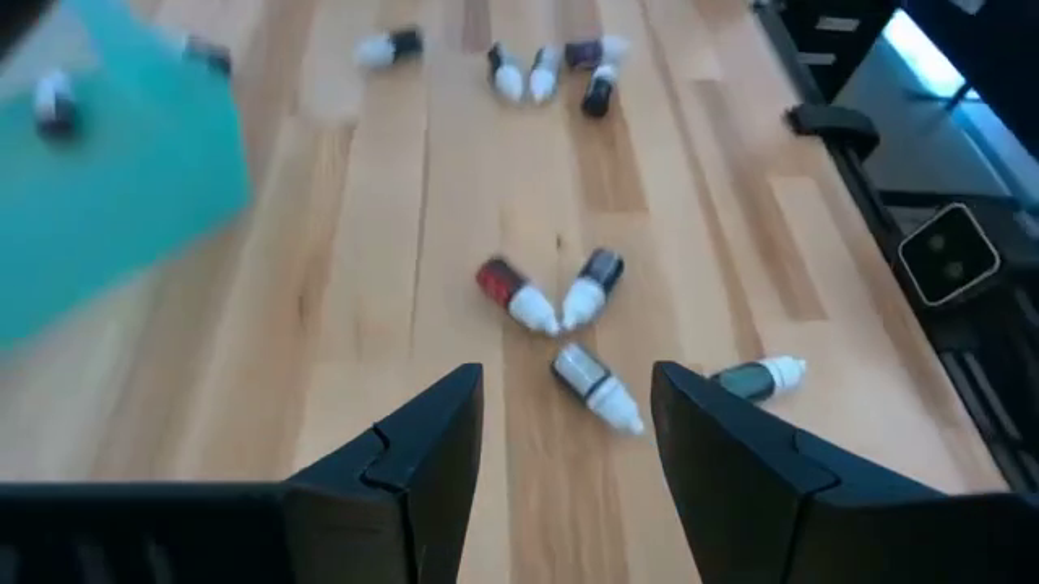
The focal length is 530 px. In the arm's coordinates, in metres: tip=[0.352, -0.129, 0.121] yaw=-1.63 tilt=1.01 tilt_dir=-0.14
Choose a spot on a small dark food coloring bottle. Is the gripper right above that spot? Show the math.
Small dark food coloring bottle: pixel (593, 284)
Going straight down, the gripper lands at: (508, 535)
Gap right in the picture ≈ 0.036 m
Gap up in the picture ≈ 0.111 m
Picture right, in the arm's axes = (cos(yaw), sin(yaw)) = (cos(-1.63), sin(-1.63)) = (-0.059, -0.998)
Picture up, in the arm's axes = (-sin(yaw), cos(yaw)) = (0.998, -0.059)
Move = gap right × picture right + gap up × picture up = 0.036 × (-0.059, -0.998) + 0.111 × (0.998, -0.059) = (0.109, -0.042) m
Target = tip + move = (0.352, -0.129) + (0.109, -0.042) = (0.461, -0.171) m
Length of the move = √(0.109² + (-0.042)²) = 0.117 m
Lined up (within 0.02 m)? 0.117 ≥ 0.02, so no
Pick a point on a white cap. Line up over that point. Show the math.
White cap: pixel (788, 367)
Going straight down, the gripper lands at: (508, 535)
Gap right in the picture ≈ 0.129 m
Gap up in the picture ≈ 0.074 m
Picture right, in the arm's axes = (cos(yaw), sin(yaw)) = (cos(-1.63), sin(-1.63)) = (-0.059, -0.998)
Picture up, in the arm's axes = (-sin(yaw), cos(yaw)) = (0.998, -0.059)
Move = gap right × picture right + gap up × picture up = 0.129 × (-0.059, -0.998) + 0.074 × (0.998, -0.059) = (0.066, -0.133) m
Target = tip + move = (0.352, -0.129) + (0.066, -0.133) = (0.418, -0.262) m
Length of the move = √(0.066² + (-0.133)²) = 0.148 m
Lined up already (within 0.02 m)? 0.148 ≥ 0.02, so no
